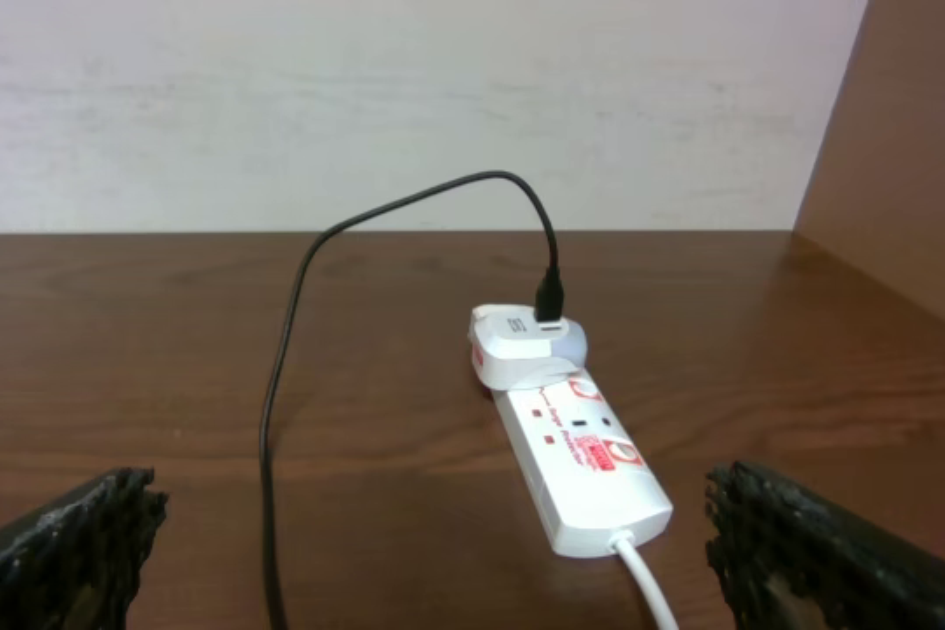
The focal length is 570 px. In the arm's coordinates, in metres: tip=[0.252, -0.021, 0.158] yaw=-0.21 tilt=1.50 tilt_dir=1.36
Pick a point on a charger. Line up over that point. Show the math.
Charger: pixel (525, 347)
Going straight down, the gripper lands: below the image
Error right in the image: about 0.064 m
Error up in the image: about 0.226 m
Image right, in the arm's axes = (cos(yaw), sin(yaw)) = (cos(-0.21), sin(-0.21)) = (0.978, -0.208)
Image up, in the arm's axes = (-sin(yaw), cos(yaw)) = (0.208, 0.978)
Move = error right * image right + error up * image up = 0.064 * (0.978, -0.208) + 0.226 * (0.208, 0.978) = (0.110, 0.208) m
Goal = tip + move = (0.252, -0.021) + (0.110, 0.208) = (0.362, 0.187) m
Length of the move = sqrt(0.110^2 + 0.208^2) = 0.235 m
Lined up already (within 0.02 m)? 0.235 >= 0.02, so no
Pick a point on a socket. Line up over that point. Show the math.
Socket: pixel (578, 436)
Going straight down, the gripper lands: below the image
Error right in the image: about 0.090 m
Error up in the image: about 0.180 m
Image right, in the arm's axes = (cos(yaw), sin(yaw)) = (cos(-0.21), sin(-0.21)) = (0.978, -0.208)
Image up, in the arm's axes = (-sin(yaw), cos(yaw)) = (0.208, 0.978)
Move = error right * image right + error up * image up = 0.090 * (0.978, -0.208) + 0.180 * (0.208, 0.978) = (0.125, 0.157) m
Goal = tip + move = (0.252, -0.021) + (0.125, 0.157) = (0.377, 0.136) m
Length of the move = sqrt(0.125^2 + 0.157^2) = 0.201 m
Lined up already (within 0.02 m)? 0.201 >= 0.02, so no
